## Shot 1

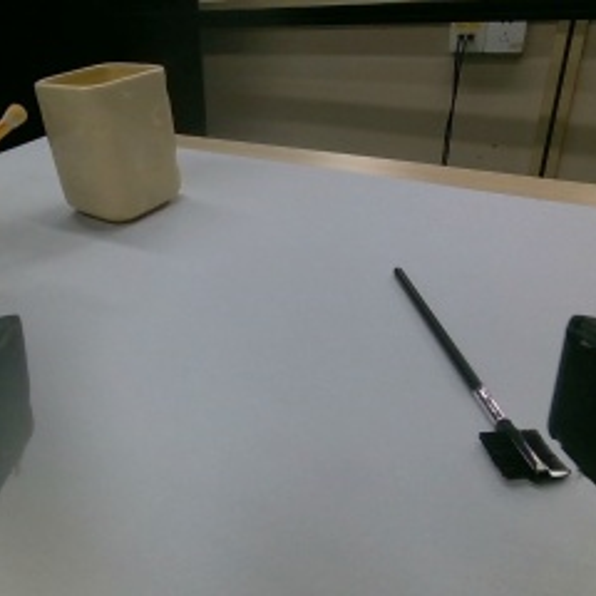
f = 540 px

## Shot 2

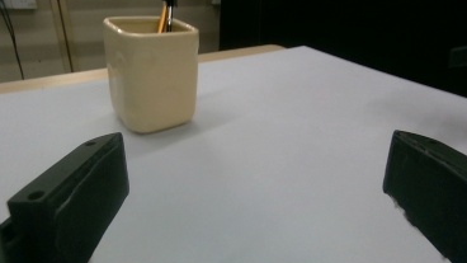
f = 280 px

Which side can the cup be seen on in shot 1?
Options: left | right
left
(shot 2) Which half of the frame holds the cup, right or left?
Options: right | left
left
